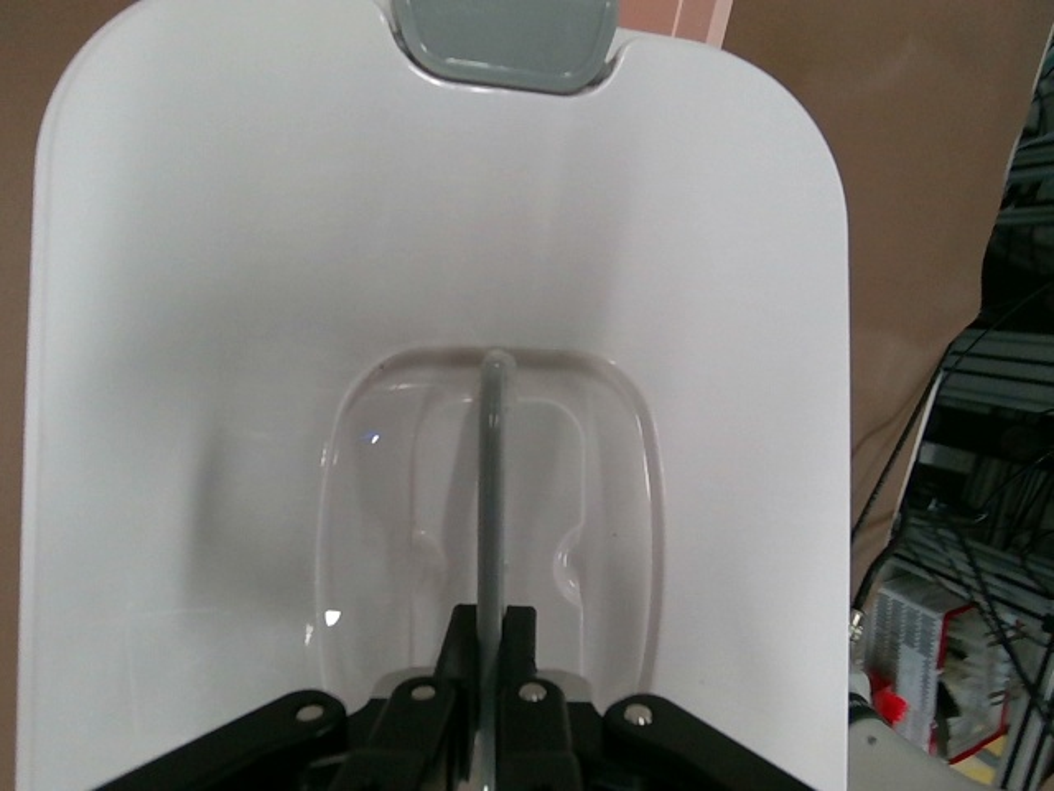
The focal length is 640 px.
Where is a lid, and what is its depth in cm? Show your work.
Pixel: (200, 330)
Opposite edges: (28, 395), (847, 395)
Apparent size = 847 − 28 = 819 px
True size ≈ 24.0 cm
Distance from the camera = focal length × true size / apparent size = 640 × 24.0 / 819 = 18.8 cm
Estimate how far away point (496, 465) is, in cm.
17.1
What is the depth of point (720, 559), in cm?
21.3
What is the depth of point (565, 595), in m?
0.206
